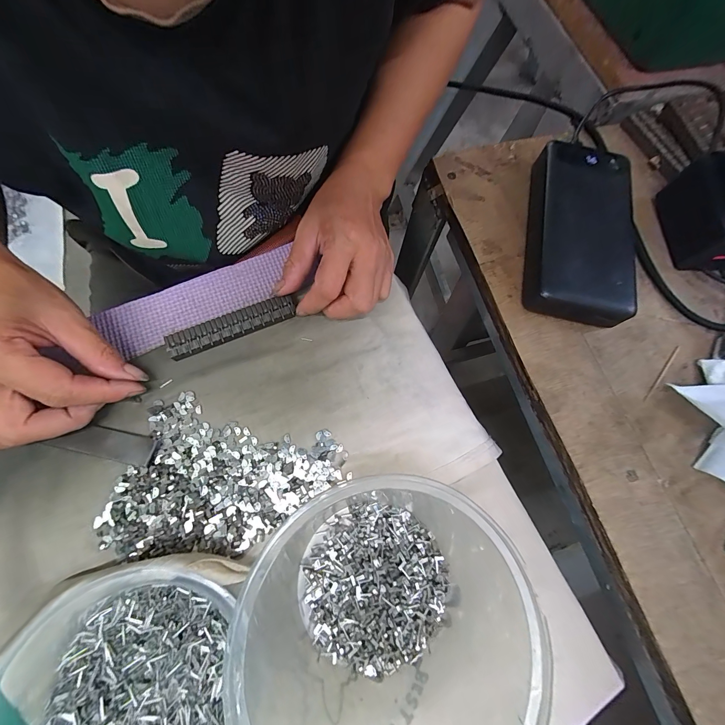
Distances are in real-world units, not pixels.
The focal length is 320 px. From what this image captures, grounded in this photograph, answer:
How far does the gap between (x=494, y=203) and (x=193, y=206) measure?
24.4 cm

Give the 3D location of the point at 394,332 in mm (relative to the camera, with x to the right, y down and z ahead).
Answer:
(26, -25, 264)

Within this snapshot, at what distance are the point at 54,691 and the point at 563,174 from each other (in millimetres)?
462

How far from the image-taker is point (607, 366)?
23.1cm

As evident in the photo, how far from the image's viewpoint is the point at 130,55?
0.526 feet

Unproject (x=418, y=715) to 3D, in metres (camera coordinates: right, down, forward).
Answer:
(0.035, 0.217, 0.196)

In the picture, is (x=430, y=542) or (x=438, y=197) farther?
(x=438, y=197)

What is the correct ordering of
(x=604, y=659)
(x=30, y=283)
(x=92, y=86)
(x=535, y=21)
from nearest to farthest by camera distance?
(x=92, y=86)
(x=30, y=283)
(x=604, y=659)
(x=535, y=21)

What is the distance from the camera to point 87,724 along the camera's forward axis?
15.7 cm

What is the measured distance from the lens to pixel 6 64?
0.500 feet

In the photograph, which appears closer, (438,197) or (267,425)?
(267,425)

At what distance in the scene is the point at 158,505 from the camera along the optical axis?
7.95 inches

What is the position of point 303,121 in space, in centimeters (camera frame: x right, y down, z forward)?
(-3.8, -15.4, 20.3)

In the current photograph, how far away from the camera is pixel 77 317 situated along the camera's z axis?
203mm

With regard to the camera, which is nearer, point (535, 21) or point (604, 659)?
point (604, 659)

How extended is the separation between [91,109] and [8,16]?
3.7 centimetres

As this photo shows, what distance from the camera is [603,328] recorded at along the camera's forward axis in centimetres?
23.7

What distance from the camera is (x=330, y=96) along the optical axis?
20.5cm

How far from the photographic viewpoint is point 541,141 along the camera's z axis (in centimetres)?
29.4

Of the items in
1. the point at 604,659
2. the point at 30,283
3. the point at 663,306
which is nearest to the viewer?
the point at 30,283

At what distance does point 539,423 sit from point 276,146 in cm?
26.6

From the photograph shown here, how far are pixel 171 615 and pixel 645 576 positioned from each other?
0.277 meters

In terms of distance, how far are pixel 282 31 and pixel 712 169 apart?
31.9cm
